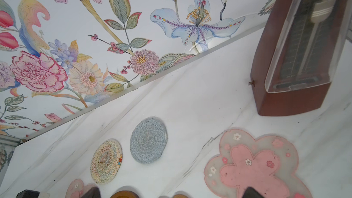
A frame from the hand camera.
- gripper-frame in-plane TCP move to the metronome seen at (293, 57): Right: 16.0 cm, then up: 6.4 cm.
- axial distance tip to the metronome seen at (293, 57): 13.2 cm.
